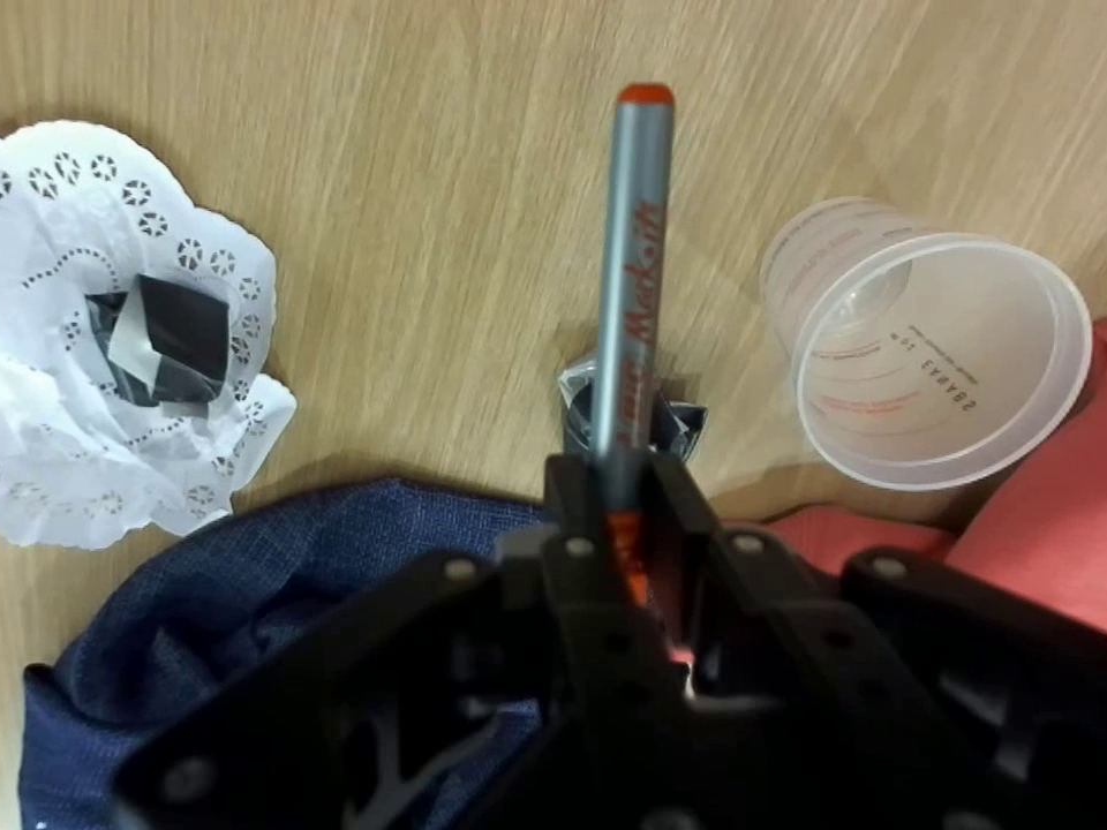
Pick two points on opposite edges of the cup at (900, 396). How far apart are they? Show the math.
Real size ≈ 9.2 cm
Edges: (873, 485), (952, 232)
Apparent size = sqrt((952 - 873)^2 + (485 - 232)^2) = 265 px
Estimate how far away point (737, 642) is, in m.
0.11
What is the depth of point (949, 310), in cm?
33.8
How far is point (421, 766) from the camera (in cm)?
11.4
